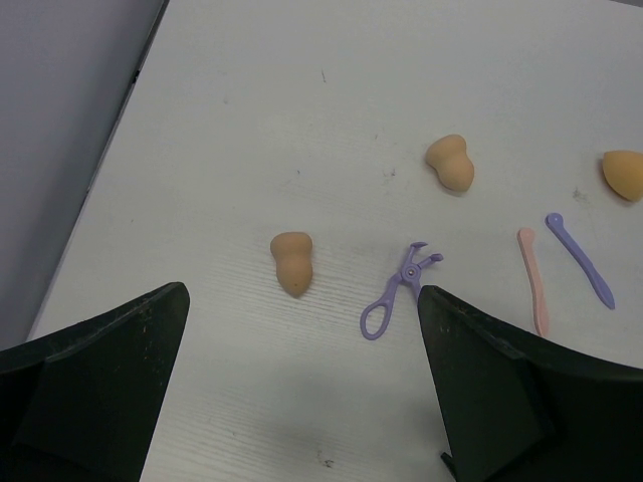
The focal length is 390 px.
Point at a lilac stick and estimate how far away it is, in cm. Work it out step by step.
Location: (580, 259)
Endpoints: (550, 214), (613, 309)
Apparent span = √((613 - 550)² + (309 - 214)²) = 114 px
True span ≈ 10.5 cm
Depth = focal length × true span / apparent span = 390 × 10.5 / 114 = 35.9 cm
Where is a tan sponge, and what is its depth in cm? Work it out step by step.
Location: (292, 263)
Endpoints: (291, 232), (291, 295)
Apparent span = 295 - 232 = 63 px
True span ≈ 5.6 cm
Depth = focal length × true span / apparent span = 390 × 5.6 / 63 = 34.7 cm
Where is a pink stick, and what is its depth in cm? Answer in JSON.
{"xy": [532, 281], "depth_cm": 37.0}
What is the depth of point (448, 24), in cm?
44.3
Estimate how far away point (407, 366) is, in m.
0.351
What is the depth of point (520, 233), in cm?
38.1
